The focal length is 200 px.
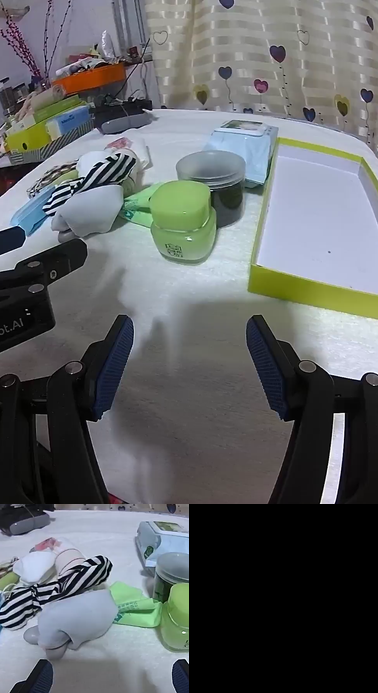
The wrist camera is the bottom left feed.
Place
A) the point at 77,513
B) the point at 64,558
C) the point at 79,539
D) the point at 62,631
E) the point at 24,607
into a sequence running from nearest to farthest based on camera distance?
the point at 62,631 < the point at 24,607 < the point at 64,558 < the point at 79,539 < the point at 77,513

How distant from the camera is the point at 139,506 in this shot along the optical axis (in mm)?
756

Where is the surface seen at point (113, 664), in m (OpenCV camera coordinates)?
(0.018, 0.065, 0.184)

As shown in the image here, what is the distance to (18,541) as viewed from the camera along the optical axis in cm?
45.1

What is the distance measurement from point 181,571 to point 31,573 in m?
0.199

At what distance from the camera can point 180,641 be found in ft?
0.577

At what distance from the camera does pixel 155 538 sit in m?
0.283

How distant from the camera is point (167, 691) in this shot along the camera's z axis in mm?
156

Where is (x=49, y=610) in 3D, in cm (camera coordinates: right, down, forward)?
(-4.5, 1.1, 19.2)

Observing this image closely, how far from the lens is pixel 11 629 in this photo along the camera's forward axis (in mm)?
226

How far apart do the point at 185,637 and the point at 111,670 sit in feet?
0.258

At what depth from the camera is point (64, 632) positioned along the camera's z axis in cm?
17.1

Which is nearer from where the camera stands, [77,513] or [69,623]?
[69,623]

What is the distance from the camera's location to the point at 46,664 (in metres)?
0.108

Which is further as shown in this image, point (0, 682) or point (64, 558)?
point (64, 558)

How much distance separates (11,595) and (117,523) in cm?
37.0

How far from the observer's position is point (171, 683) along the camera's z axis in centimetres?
16.2

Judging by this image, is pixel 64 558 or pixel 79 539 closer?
pixel 64 558

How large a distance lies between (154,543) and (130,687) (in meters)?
0.217

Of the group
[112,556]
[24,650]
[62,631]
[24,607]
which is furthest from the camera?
[112,556]

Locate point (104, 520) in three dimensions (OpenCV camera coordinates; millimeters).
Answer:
(26, -223, 528)

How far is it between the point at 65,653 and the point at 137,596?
12.0 centimetres

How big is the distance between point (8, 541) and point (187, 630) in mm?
466
